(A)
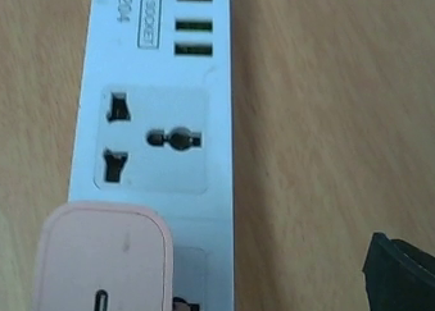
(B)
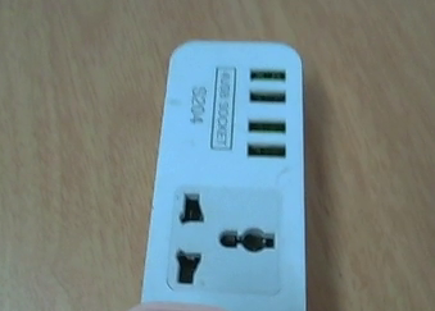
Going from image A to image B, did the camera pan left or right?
Left
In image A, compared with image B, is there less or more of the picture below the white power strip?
More
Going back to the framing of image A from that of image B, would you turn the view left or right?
Right
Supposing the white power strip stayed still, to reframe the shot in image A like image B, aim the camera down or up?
Up
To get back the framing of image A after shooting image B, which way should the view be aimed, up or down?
Down
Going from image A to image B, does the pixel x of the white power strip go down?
No
